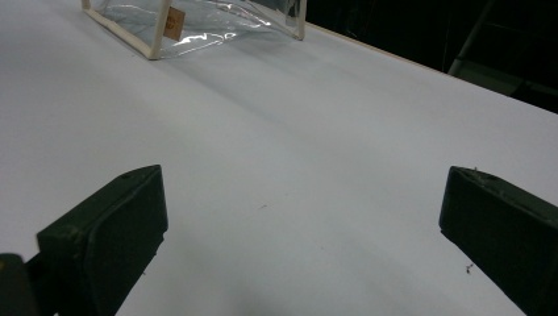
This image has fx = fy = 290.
The camera sees the small brown tag at (174, 23) at a depth of 12.3 inches.
The spot at pixel (529, 170) is at a depth of 9.9 inches.
Along the optical axis, the spot at pixel (192, 50) lies beyond the spot at pixel (59, 62) by 3.0 inches.
Comparing the spot at pixel (467, 286) and the spot at pixel (34, 16), the smaller distance from the camera belongs to the spot at pixel (467, 286).
Looking at the spot at pixel (512, 19) and the spot at pixel (269, 281), the one further back is the spot at pixel (512, 19).
Taking depth into account, the spot at pixel (467, 286) and the small brown tag at (174, 23) are 13.5 inches apart.
